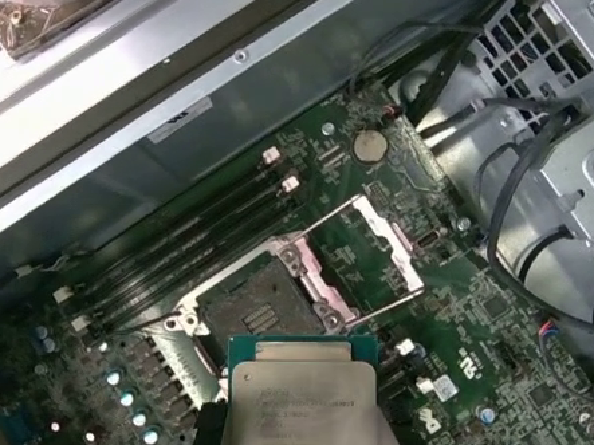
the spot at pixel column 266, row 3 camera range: 7.1 in
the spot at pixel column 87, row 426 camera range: 12.3 in
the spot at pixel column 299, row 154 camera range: 13.0 in
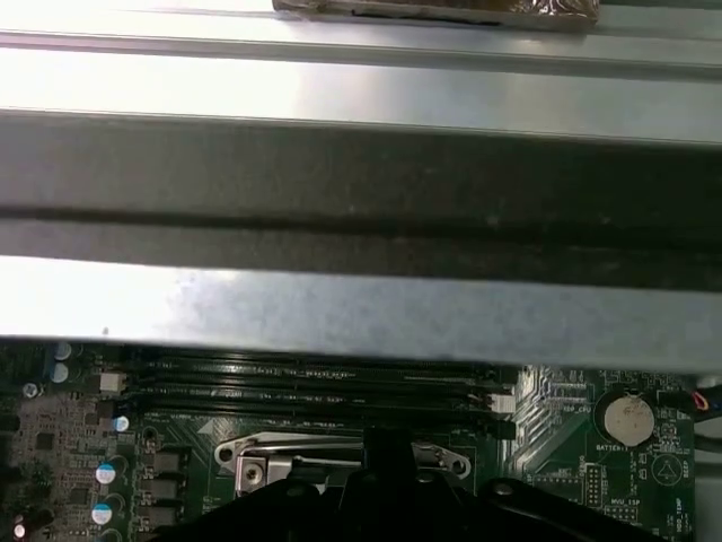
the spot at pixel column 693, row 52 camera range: 8.7 in
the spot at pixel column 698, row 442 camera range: 7.6 in
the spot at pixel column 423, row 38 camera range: 8.8 in
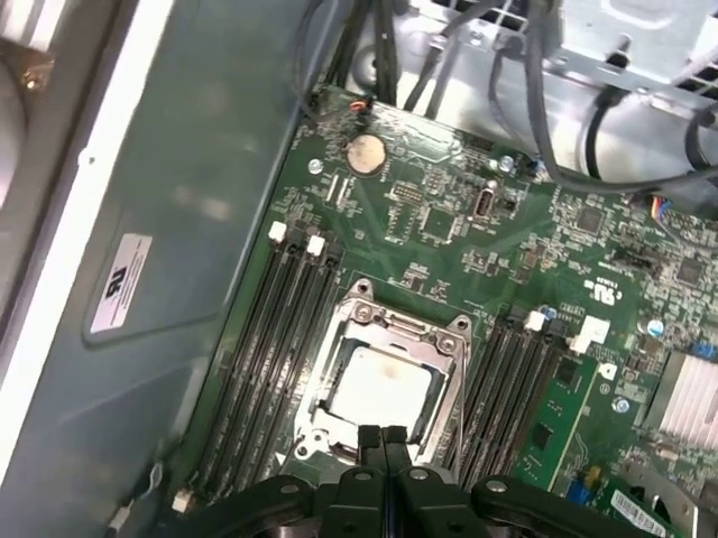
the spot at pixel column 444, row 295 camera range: 9.3 in
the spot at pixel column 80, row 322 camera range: 4.6 in
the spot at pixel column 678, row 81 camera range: 9.1 in
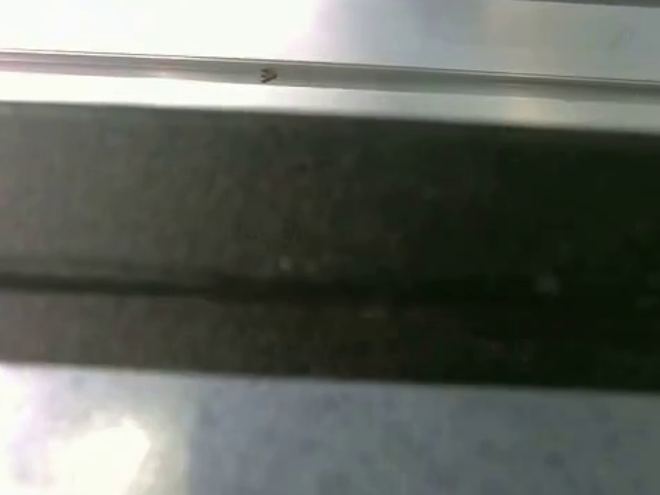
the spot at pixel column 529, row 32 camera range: 8.3 in
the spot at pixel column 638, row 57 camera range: 8.4 in
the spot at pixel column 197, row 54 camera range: 8.1 in
